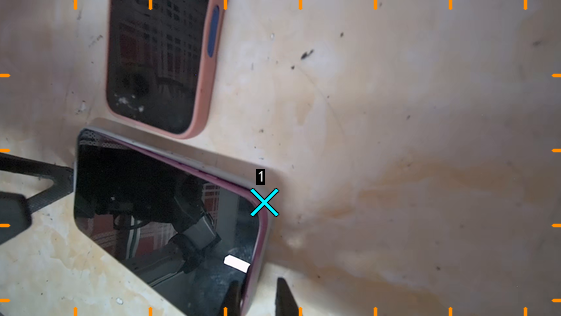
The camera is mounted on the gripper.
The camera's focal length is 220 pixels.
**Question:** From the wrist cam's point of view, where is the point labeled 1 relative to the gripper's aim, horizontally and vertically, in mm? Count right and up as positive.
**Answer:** [6, 24]

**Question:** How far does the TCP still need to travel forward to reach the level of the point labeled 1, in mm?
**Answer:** 30

